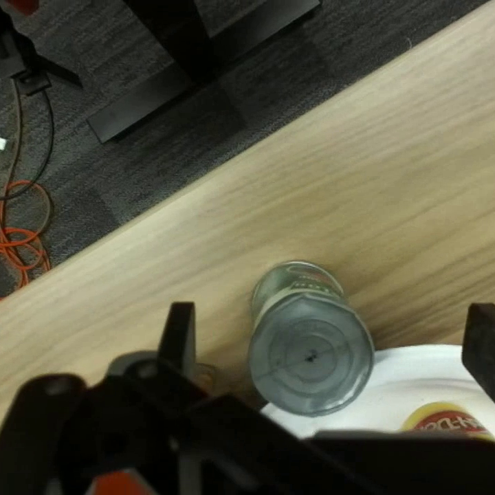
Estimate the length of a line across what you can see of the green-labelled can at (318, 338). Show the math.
Real span ≈ 4.2 cm
Opposite edges: (252, 336), (371, 341)
Span in the image = √((371 − 252)² + (341 − 336)²) = 119 px
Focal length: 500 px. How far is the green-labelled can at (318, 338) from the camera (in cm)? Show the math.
Depth = focal length × real span / span in the image = 500 × 4.2 / 119 = 17.6 cm
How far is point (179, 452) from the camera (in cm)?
9.6
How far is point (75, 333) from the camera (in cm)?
24.8
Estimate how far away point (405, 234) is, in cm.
23.1
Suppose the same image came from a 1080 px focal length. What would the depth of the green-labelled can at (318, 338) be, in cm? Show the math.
Depth = focal length × real span / span in the image = 1080 × 4.2 / 119 = 38.1 cm
